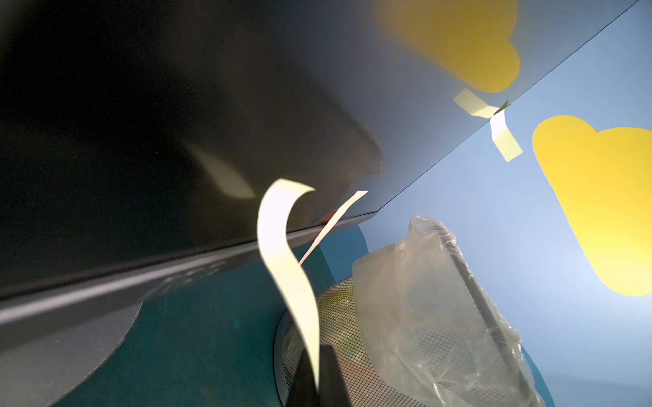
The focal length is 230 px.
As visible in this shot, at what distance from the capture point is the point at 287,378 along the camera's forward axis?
0.296 meters

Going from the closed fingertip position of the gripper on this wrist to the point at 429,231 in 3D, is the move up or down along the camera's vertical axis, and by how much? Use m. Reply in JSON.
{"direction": "up", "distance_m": 0.034}

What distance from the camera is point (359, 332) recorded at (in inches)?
10.01

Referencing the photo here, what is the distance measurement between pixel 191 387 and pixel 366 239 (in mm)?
476

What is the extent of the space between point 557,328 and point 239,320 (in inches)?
25.19

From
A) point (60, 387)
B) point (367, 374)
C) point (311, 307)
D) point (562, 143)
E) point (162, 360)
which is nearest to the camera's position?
point (311, 307)

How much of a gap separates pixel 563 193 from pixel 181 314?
68.3cm

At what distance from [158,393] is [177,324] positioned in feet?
0.177

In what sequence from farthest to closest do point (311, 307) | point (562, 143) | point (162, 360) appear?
point (562, 143) > point (162, 360) > point (311, 307)

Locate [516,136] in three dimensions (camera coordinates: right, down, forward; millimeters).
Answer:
(404, -155, 475)

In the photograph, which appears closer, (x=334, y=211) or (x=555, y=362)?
(x=334, y=211)

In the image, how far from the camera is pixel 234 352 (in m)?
0.271

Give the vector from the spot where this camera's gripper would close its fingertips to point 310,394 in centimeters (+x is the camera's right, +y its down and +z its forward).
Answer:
(-0.4, -0.2, -2.9)

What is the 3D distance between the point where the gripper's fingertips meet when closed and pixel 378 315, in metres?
0.159

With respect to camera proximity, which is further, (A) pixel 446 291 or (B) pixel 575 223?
(B) pixel 575 223

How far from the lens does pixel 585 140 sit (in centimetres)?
43.6

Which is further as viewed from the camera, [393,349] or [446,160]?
[446,160]

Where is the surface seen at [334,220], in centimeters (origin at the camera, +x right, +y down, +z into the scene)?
(0.8, 0.4, 16.7)

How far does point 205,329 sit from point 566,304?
67.6cm

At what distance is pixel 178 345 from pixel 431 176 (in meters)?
0.553

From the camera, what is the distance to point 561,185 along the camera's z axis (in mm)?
457

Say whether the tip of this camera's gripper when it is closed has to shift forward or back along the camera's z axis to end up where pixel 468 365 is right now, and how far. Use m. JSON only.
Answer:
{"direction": "forward", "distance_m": 0.088}

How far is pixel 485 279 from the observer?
1.711 feet

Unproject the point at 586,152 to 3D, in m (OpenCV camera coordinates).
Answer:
(0.507, -0.115, 0.438)

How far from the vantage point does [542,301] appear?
0.486 metres

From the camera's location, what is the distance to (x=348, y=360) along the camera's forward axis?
25.8 cm

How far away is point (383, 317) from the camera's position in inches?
9.10
